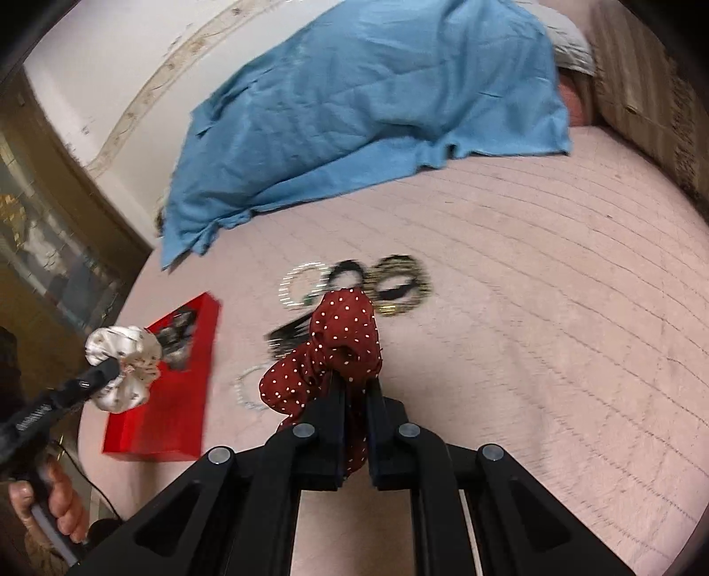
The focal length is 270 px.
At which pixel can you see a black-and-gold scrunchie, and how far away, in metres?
[401, 283], 0.267 metres

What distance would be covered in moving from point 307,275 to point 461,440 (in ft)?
0.838

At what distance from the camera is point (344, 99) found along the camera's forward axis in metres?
0.359

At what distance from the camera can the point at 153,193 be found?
3.012 ft

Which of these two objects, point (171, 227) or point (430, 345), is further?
point (171, 227)

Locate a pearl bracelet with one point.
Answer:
(306, 286)

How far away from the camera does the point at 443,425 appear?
0.561 feet

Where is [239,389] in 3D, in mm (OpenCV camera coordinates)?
(-119, 91, 268)

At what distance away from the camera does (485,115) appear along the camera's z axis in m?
0.340

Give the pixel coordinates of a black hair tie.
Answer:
[349, 266]

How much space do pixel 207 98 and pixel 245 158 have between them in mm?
470

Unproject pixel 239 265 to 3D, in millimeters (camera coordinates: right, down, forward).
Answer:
(-188, -68, 432)

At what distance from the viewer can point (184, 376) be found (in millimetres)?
312

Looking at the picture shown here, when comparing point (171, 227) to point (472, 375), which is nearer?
point (472, 375)

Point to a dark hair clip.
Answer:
[288, 336]

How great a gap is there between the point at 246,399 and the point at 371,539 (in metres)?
0.184

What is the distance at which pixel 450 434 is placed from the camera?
164 mm

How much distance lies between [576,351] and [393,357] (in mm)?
154

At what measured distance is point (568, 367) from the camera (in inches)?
5.85

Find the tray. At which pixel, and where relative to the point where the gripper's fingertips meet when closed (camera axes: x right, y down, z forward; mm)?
(163, 425), offset (-251, 124, 146)

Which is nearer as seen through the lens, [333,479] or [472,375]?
[333,479]

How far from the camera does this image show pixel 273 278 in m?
0.363
